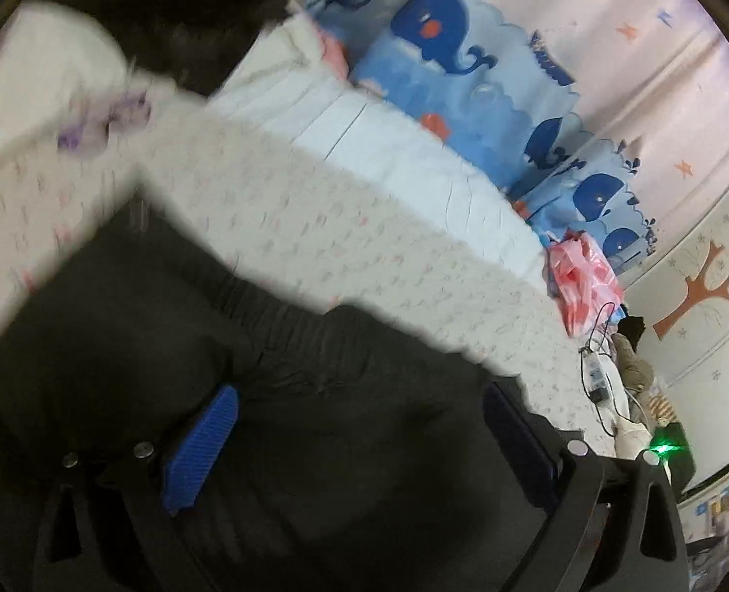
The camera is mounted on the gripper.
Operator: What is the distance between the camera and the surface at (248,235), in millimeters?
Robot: Roughly 225 mm from the viewpoint.
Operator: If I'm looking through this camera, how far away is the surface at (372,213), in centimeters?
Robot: It's 36.8 cm away.
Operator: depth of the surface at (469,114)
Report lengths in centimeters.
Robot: I'd estimate 71.3 cm.
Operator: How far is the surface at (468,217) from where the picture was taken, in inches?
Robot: Roughly 22.5 in.
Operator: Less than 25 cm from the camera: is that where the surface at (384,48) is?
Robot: Nope.
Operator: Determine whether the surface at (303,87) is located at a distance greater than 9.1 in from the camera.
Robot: Yep.
